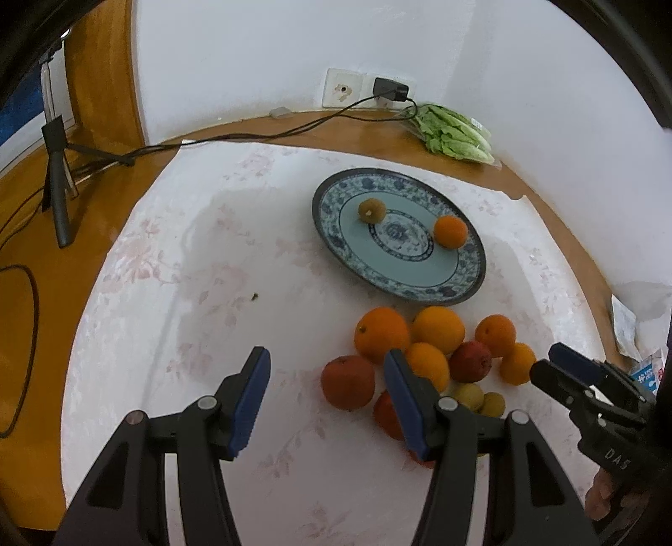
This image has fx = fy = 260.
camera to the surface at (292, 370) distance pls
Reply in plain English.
Maybe 15 centimetres.

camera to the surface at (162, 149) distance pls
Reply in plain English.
Maybe 28 centimetres.

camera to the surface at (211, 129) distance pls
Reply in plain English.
Maybe 33 centimetres.

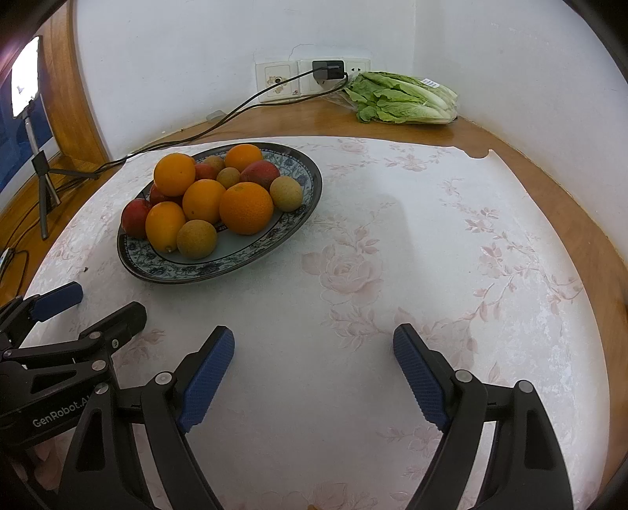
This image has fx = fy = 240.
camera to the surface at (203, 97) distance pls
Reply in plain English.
Maybe 35 centimetres.

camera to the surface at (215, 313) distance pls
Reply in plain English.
Maybe 13 centimetres.

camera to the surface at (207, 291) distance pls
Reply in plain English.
Maybe 14 centimetres.

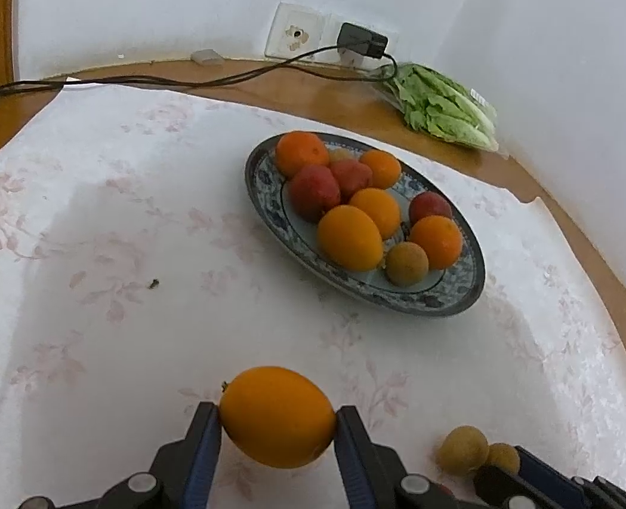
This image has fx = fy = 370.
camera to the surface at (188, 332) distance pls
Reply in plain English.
Maybe 15 centimetres.

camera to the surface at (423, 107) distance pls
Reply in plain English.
Maybe 48 centimetres.

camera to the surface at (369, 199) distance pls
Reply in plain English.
Maybe 22 centimetres.

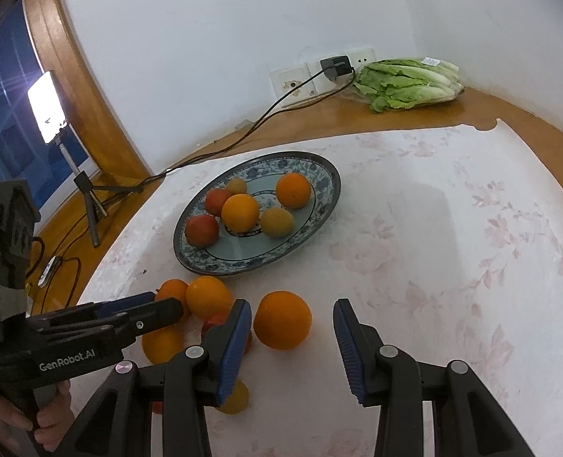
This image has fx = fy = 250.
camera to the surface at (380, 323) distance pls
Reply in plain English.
Maybe 13 centimetres.

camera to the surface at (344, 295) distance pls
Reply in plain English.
Maybe 15 centimetres.

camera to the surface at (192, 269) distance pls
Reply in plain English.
Maybe 19 centimetres.

